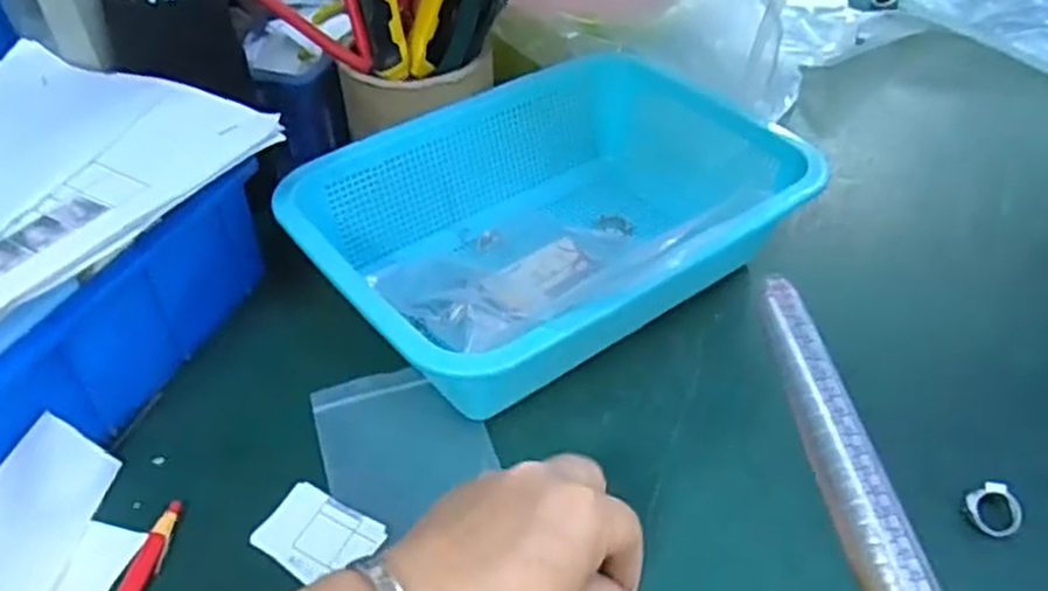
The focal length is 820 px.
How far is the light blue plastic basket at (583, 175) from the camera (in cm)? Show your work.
Opposite edges: (401, 357), (783, 129)
Real size ≈ 25.8 cm
Apparent size = √((783 − 401)² + (357 − 129)²) = 445 px
Depth = focal length × real size ÷ apparent size = 820 × 25.8 ÷ 445 = 47.5 cm
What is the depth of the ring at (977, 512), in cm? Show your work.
Opposite edges: (963, 509), (1022, 509)
Real size ≈ 2.7 cm
Apparent size = 1022 − 963 = 59 px
Depth = focal length × real size ÷ apparent size = 820 × 2.7 ÷ 59 = 37.5 cm
